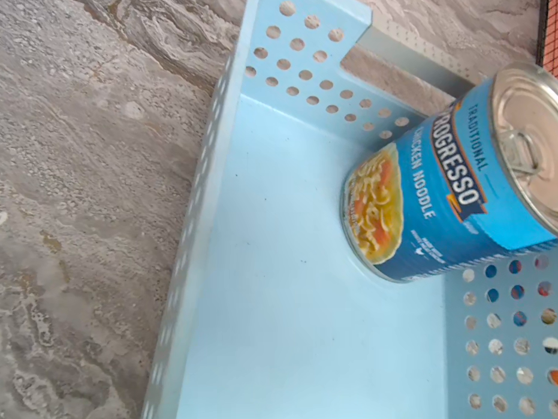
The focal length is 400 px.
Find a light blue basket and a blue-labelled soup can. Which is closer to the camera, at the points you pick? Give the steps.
Light blue basket: pixel (324, 373), depth ≈ 22.6 cm
Blue-labelled soup can: pixel (492, 180), depth ≈ 17.2 cm
Depths: 17.2 < 22.6
Answer: blue-labelled soup can
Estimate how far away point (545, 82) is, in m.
0.20
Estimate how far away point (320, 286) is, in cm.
24.0
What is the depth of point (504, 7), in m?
0.43
